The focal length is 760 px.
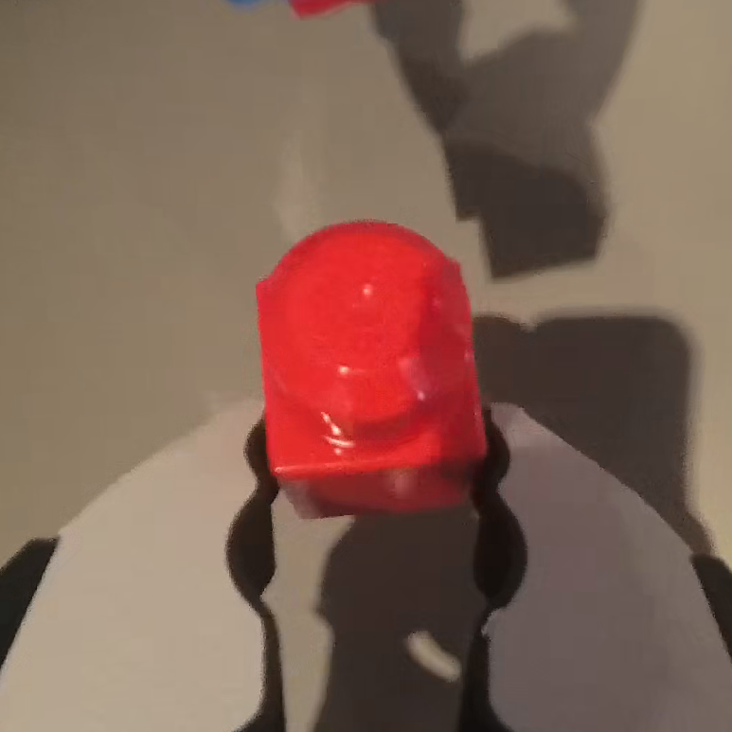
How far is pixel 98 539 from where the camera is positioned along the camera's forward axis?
3.61 inches

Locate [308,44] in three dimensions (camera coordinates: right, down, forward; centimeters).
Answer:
(-2.1, -11.3, 29.5)

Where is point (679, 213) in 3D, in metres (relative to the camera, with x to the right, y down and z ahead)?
(0.092, -0.043, 0.233)

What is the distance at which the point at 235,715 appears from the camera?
0.068 metres

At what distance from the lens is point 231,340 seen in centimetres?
27.3

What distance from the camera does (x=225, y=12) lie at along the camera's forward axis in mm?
312

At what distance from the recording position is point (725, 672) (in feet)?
0.241

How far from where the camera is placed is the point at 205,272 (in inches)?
11.21

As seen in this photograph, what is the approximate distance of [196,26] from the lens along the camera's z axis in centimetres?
31.5

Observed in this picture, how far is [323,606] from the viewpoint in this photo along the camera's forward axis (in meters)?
0.235

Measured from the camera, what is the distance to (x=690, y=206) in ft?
0.761
